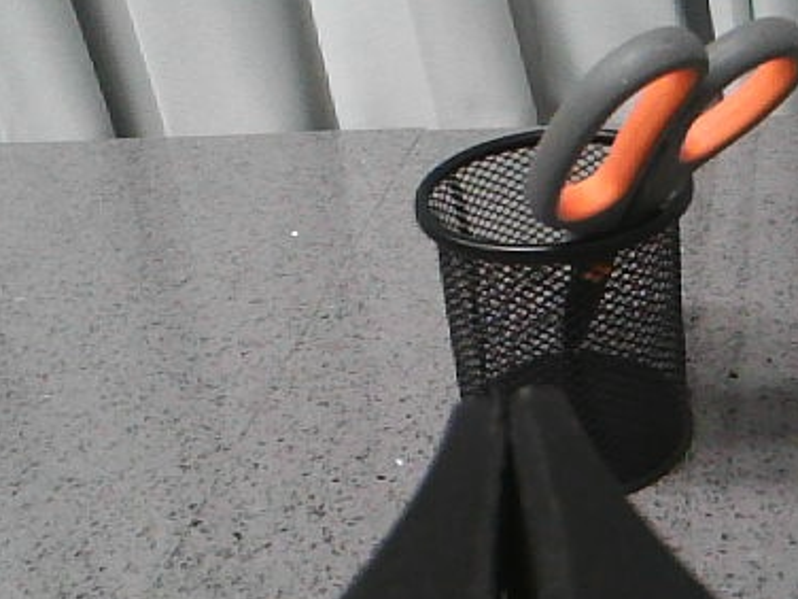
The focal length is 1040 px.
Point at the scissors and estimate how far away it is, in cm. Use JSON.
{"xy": [680, 124], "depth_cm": 26.0}
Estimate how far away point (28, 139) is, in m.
0.708
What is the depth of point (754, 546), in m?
0.309
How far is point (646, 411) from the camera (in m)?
0.329
